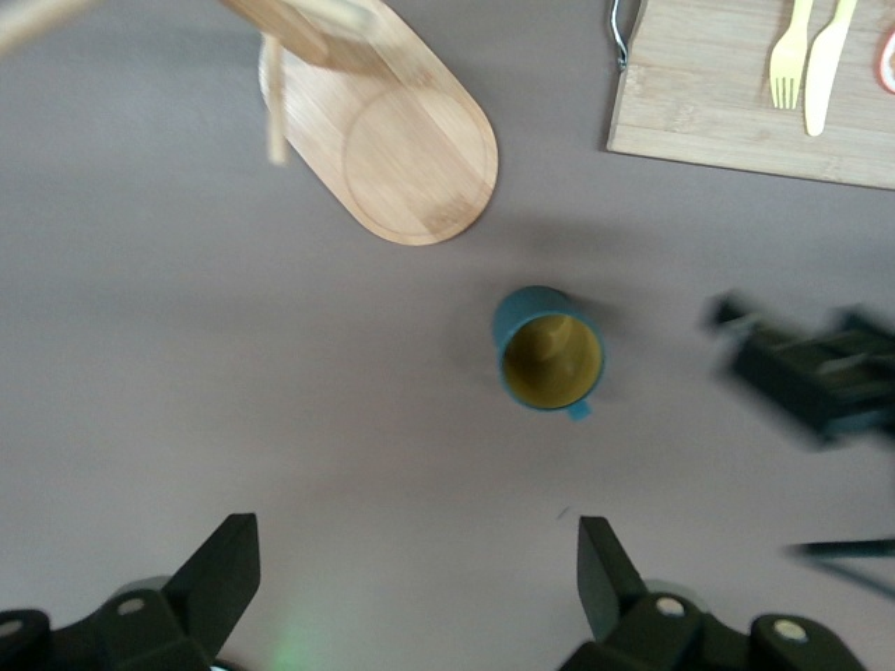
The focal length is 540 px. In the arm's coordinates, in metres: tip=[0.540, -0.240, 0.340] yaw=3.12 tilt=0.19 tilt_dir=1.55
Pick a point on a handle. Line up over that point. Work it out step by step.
Handle: at (32, 27)
Spot straight below the gripper: (439, 303)
Error right in the image ≈ -0.145 m
Error up in the image ≈ 0.165 m
Image right, in the arm's axes = (cos(yaw), sin(yaw)) = (cos(3.12), sin(3.12)) = (-1.000, 0.022)
Image up, in the arm's axes = (-sin(yaw), cos(yaw)) = (-0.022, -1.000)
Move = error right × image right + error up × image up = -0.145 × (-1.000, 0.022) + 0.165 × (-0.022, -1.000) = (0.141, -0.168) m
Goal = tip + move = (0.540, -0.240) + (0.141, -0.168) = (0.681, -0.408) m
Length of the move = √(0.141² + (-0.168)²) = 0.219 m
Lined up before the move (within 0.02 m)? 0.219 ≥ 0.02, so no
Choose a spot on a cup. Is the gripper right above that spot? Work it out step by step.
Cup: at (551, 352)
Spot straight below the gripper: (439, 303)
Error right in the image ≈ 0.101 m
Error up in the image ≈ -0.045 m
Image right, in the arm's axes = (cos(yaw), sin(yaw)) = (cos(3.12), sin(3.12)) = (-1.000, 0.022)
Image up, in the arm's axes = (-sin(yaw), cos(yaw)) = (-0.022, -1.000)
Move = error right × image right + error up × image up = 0.101 × (-1.000, 0.022) + (-0.045) × (-0.022, -1.000) = (-0.100, 0.047) m
Goal = tip + move = (0.540, -0.240) + (-0.100, 0.047) = (0.440, -0.193) m
Length of the move = √((-0.100)² + 0.047²) = 0.110 m
Lined up (within 0.02 m)? 0.110 ≥ 0.02, so no
